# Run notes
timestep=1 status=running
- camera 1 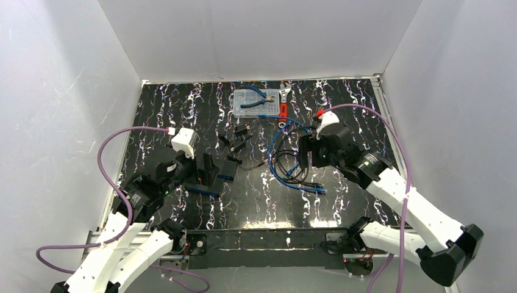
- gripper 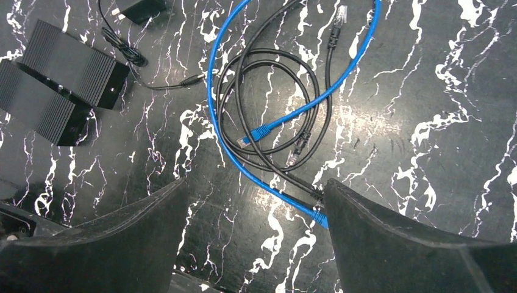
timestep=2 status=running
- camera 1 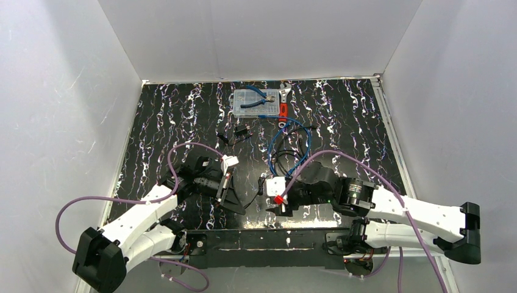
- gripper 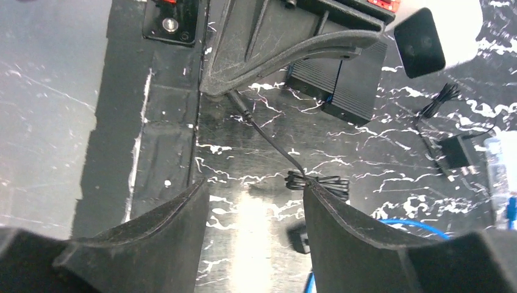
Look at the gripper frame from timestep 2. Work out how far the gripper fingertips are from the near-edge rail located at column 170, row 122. 22.6 cm
